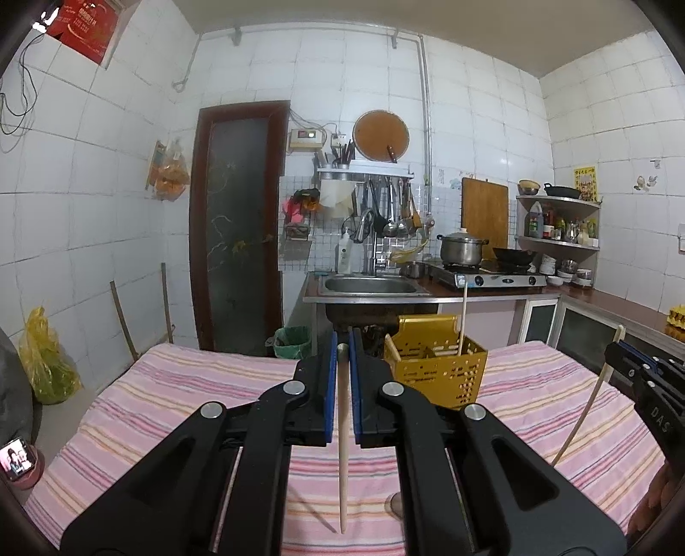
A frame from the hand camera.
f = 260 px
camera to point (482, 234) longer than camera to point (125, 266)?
Yes
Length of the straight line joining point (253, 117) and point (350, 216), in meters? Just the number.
0.94
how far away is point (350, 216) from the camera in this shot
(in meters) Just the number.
1.54
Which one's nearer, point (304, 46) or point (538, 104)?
point (304, 46)
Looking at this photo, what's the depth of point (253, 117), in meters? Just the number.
1.46
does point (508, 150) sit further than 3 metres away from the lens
No
